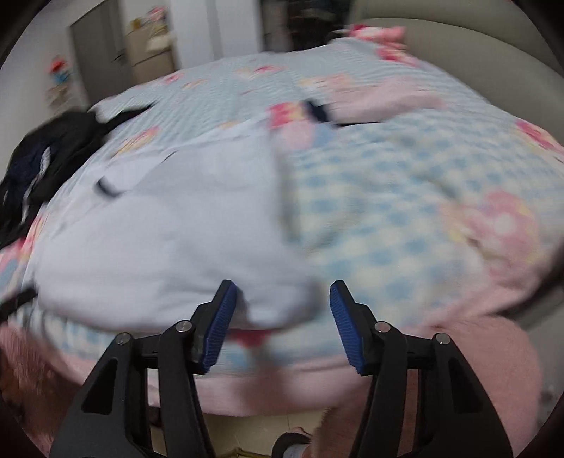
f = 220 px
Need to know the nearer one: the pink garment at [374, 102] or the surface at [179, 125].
the pink garment at [374, 102]

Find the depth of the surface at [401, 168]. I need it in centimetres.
approximately 20.6 cm

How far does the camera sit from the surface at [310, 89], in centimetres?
approximately 46.2 cm

